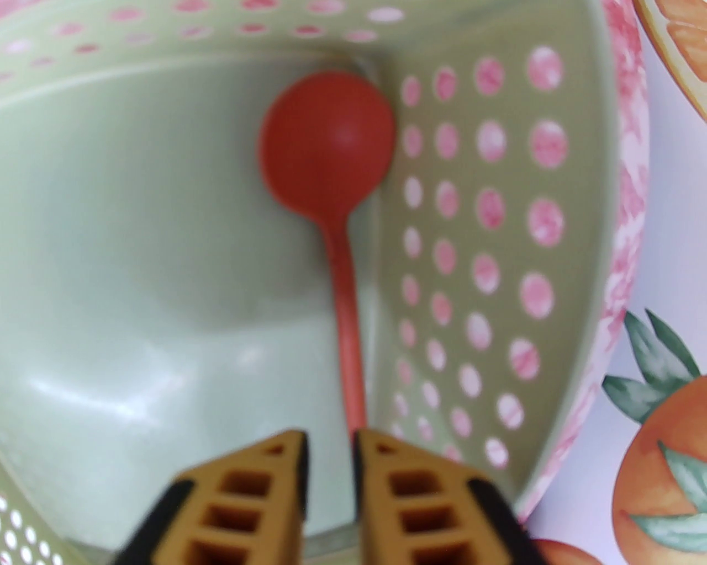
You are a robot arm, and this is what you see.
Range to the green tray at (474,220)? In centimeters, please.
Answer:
8.0 cm
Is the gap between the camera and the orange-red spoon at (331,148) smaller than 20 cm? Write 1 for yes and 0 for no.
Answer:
1
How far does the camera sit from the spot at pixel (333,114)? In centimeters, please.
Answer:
9.3 cm
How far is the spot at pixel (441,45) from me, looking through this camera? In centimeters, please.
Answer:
7.7 cm
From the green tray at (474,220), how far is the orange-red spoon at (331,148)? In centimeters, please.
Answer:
4.3 cm
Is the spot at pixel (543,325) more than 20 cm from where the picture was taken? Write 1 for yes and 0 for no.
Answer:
0
